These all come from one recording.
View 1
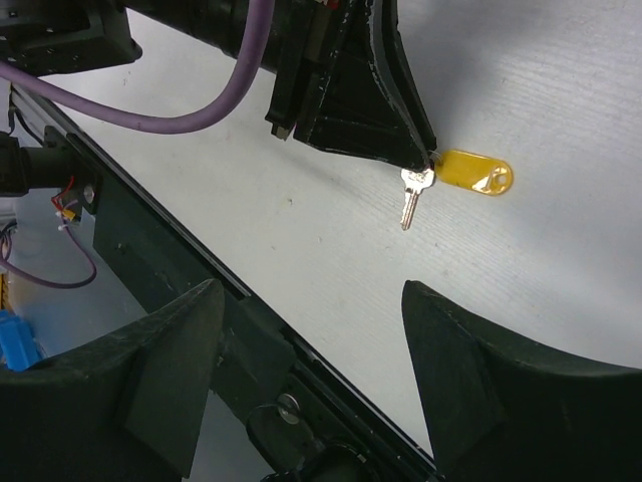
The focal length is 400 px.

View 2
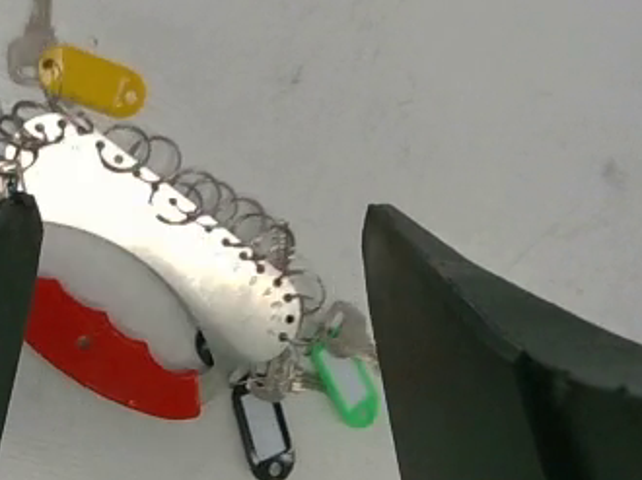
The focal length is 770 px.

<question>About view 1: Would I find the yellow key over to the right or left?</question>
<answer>right</answer>
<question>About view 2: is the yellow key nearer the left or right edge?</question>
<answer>left</answer>
